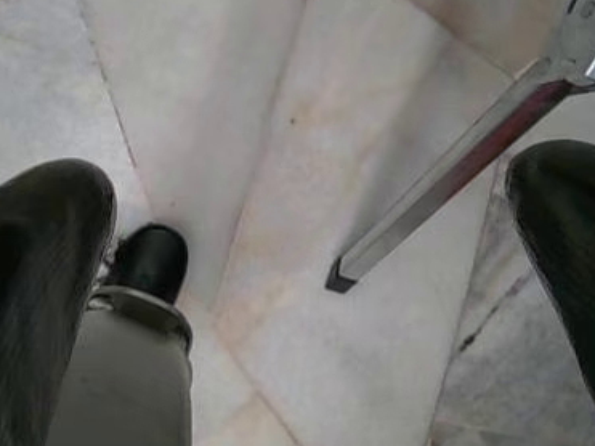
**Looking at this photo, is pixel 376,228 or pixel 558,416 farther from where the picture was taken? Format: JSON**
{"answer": "pixel 558,416"}

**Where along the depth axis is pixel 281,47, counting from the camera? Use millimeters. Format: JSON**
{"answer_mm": 638}

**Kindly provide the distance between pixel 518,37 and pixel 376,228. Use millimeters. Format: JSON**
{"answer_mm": 261}

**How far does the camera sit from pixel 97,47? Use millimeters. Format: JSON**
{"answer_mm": 609}

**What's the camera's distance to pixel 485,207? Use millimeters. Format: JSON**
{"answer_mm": 694}

